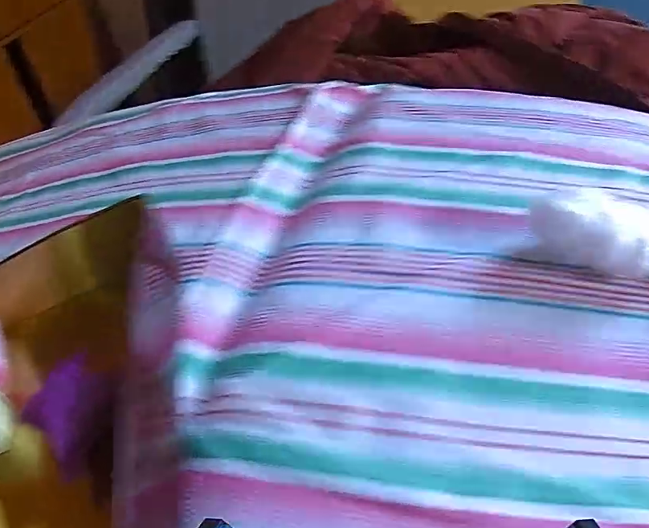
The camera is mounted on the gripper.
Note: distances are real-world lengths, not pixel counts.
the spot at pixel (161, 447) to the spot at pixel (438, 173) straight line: 24 centimetres
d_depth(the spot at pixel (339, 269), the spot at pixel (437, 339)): 4 centimetres
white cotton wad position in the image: (585, 227)
